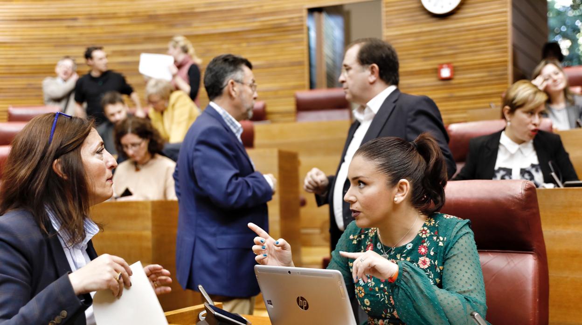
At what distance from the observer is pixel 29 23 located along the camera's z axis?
6.47m

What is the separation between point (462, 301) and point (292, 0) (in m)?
5.12

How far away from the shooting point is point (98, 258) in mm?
1113

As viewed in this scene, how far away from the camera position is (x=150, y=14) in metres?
6.30

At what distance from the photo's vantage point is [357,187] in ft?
4.49

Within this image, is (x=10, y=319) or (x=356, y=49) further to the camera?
(x=356, y=49)

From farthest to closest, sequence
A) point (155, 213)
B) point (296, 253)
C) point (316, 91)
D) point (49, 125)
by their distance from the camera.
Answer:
point (316, 91) > point (296, 253) > point (155, 213) > point (49, 125)

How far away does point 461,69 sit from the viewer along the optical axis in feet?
17.4

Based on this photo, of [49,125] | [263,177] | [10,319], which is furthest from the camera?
[263,177]

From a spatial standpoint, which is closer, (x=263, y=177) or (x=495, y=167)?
(x=263, y=177)

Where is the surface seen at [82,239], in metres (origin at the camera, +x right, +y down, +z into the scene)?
(-0.46, 0.17, 1.25)

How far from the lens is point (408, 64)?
5.50 m

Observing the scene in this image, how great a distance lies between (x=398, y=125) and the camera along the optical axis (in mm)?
1958

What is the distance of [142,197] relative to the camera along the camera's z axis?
2834 mm

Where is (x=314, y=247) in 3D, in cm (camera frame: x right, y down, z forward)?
(17, 64, 430)

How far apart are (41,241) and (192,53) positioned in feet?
12.0

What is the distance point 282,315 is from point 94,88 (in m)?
4.08

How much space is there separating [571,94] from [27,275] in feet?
11.0

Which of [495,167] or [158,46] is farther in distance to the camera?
[158,46]

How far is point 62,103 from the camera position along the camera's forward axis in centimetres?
557

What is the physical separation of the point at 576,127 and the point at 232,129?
2.30 metres

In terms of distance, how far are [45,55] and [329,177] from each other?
17.4 ft

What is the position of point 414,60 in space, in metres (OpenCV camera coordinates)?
(1.19, -0.99, 5.47)
